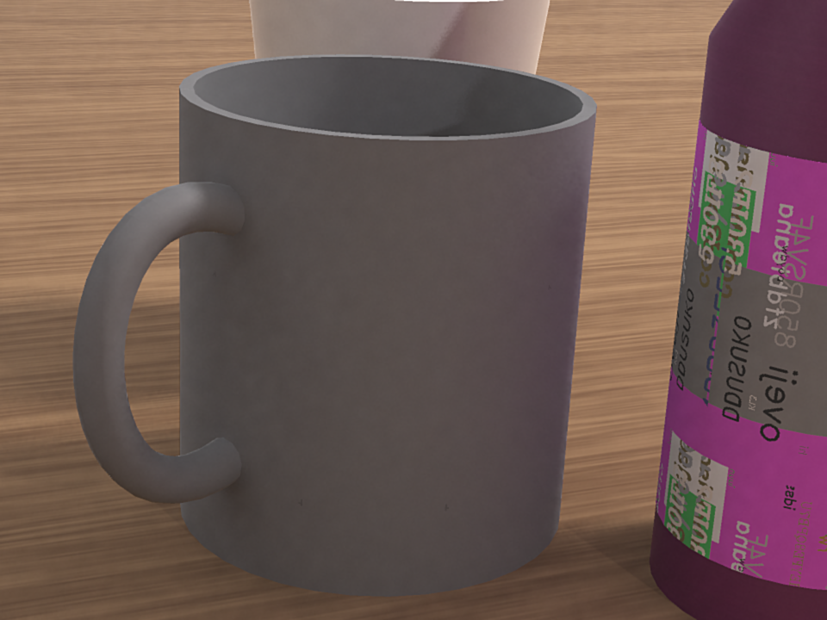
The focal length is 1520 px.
If I'm looking through this camera, how far away is the mug at (357, 319) in centimetres? No need to be exact.

Around 30 centimeters.

What's the z-distance of the spot at (741, 507) from the camera in centimetres? No need to be exact.

Around 31 centimeters.

Please tell me the depth of the spot at (687, 374) as seen from the camera. Answer in centimetres. No need to be exact.

Around 31 centimeters.

distance from the spot at (741, 507) to the spot at (387, 540) in centimetres? No need to be exact.

Around 7 centimeters.

I'd like the distance from the camera to the spot at (332, 236). Answer in centimetres. No need to be exact.

Around 30 centimeters.

